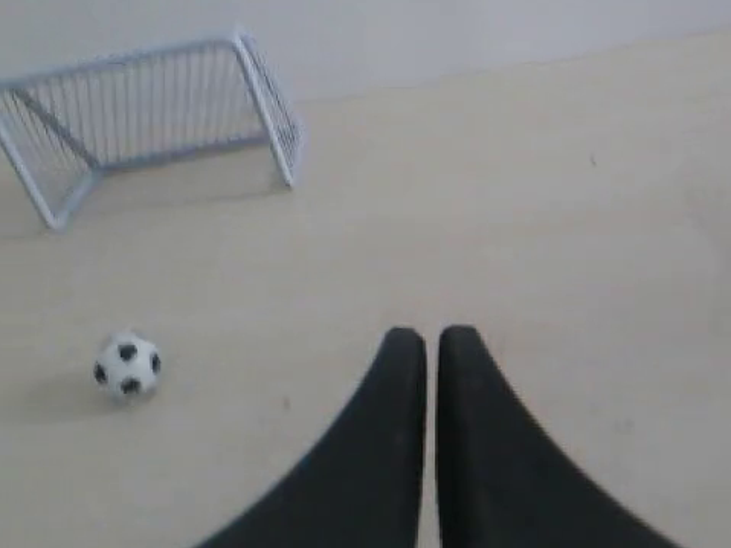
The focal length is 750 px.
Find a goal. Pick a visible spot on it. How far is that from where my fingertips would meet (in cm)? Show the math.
Where the fingertips would meet: pixel (434, 380), depth ~ 12.0 cm
Goal: pixel (75, 125), depth ~ 69.6 cm
Forward = object depth - fingertip depth = 69.6 - 12.0 = 57.6 cm
Right of the fingertips ~ -33.2 cm
Down from the fingertips ~ -8.2 cm
Distance = sqrt(forward**2 + right**2 + down**2) = sqrt(57.6**2 + (-33.2)**2 + (-8.2)**2) = 67.0 cm
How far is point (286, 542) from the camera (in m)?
0.063
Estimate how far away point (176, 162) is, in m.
0.694
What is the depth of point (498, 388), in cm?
9.6
